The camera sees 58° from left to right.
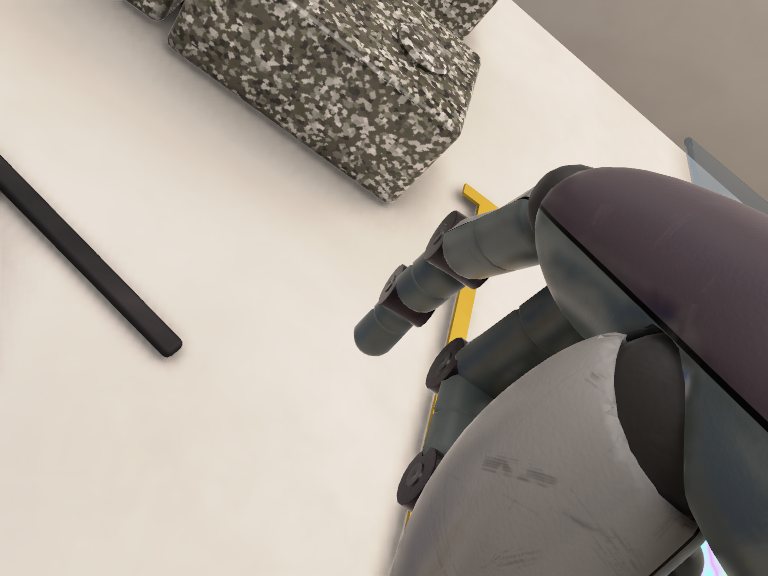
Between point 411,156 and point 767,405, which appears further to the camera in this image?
point 411,156

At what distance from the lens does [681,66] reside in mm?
1980

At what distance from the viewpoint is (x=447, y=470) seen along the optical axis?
94mm

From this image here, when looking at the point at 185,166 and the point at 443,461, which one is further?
the point at 185,166

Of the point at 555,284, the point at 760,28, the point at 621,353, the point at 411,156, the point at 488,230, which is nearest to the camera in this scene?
the point at 621,353

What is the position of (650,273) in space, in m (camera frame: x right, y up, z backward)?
(0.034, 0.002, -0.089)

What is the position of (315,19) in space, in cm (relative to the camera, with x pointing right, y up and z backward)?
(-4.8, 18.9, -49.2)

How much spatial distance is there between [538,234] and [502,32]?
866 millimetres

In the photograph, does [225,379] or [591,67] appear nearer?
[225,379]

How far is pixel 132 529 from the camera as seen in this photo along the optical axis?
0.350 metres

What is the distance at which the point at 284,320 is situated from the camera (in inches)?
18.52

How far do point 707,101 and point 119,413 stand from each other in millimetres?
2073

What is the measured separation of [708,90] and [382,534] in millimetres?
1972

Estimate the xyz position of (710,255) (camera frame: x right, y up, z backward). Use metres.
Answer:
(0.039, 0.004, -0.084)

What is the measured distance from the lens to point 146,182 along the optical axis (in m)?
0.461

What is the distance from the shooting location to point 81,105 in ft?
1.516

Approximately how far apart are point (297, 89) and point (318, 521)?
31.4 centimetres

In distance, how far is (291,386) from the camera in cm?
44.7

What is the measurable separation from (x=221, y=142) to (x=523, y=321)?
0.409 m

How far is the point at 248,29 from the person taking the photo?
505mm

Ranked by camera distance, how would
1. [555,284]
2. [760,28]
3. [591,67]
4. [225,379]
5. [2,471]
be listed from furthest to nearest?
[591,67], [760,28], [225,379], [2,471], [555,284]

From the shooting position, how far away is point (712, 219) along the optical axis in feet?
0.297

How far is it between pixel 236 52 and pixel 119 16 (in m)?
0.092
